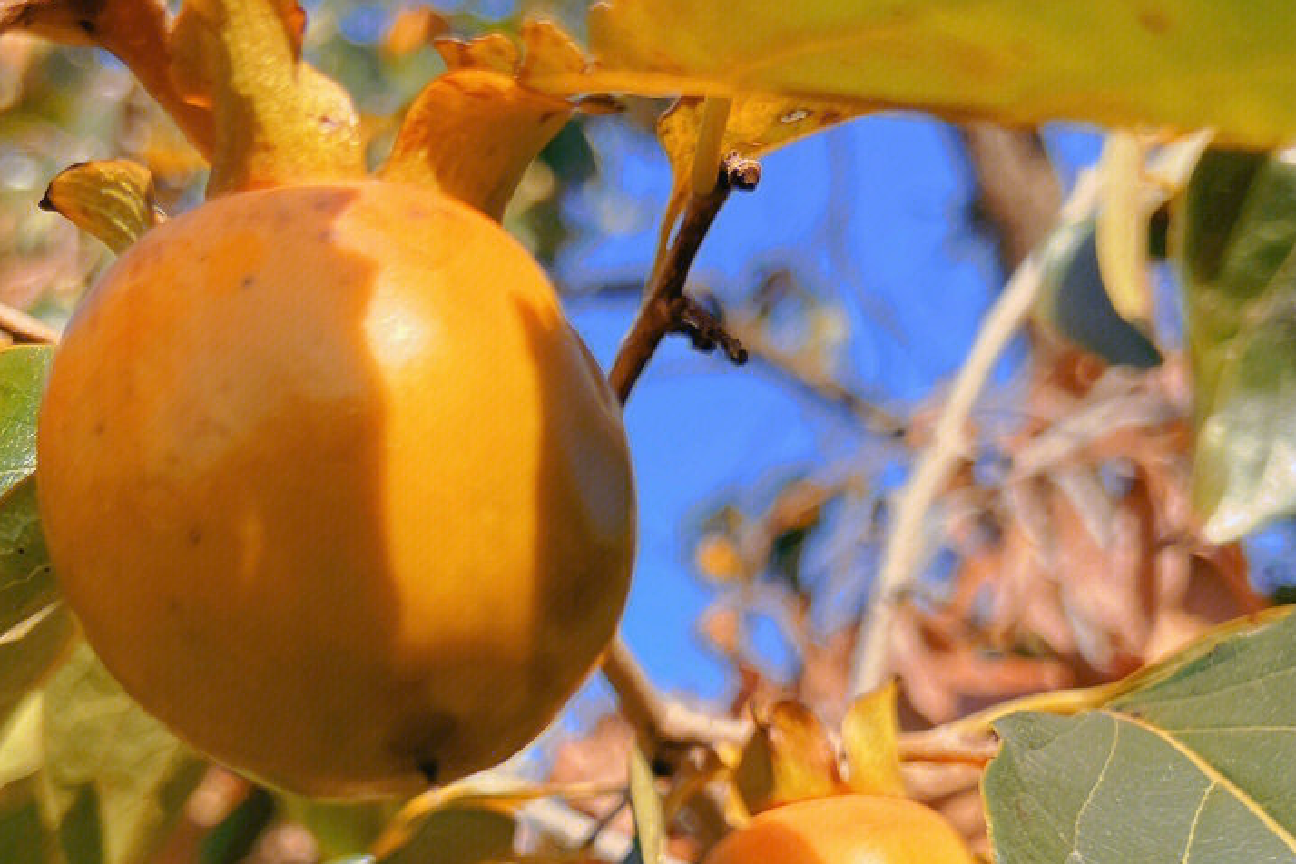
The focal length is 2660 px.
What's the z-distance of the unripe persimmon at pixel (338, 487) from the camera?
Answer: Around 8.2 inches.
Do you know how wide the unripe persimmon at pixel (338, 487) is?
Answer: Around 2.0 inches.
